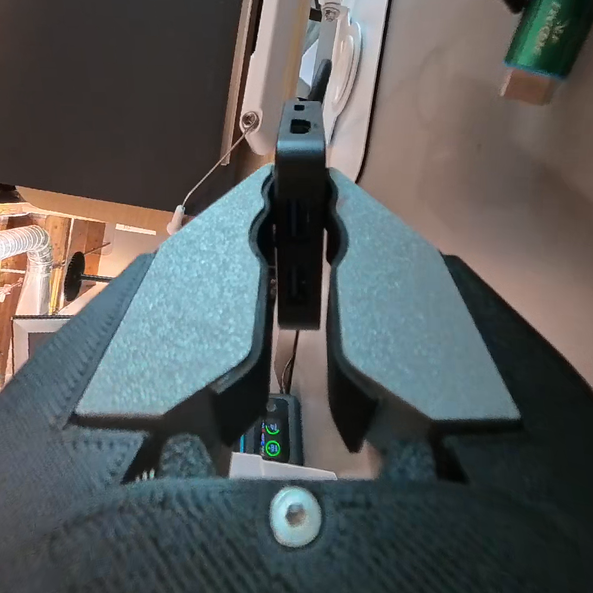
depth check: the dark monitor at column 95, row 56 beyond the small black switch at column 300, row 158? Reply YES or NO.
YES
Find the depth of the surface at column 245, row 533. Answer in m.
0.055 metres
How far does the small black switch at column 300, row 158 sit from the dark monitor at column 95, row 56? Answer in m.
0.286 metres
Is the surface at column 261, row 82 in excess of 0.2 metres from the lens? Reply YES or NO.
YES
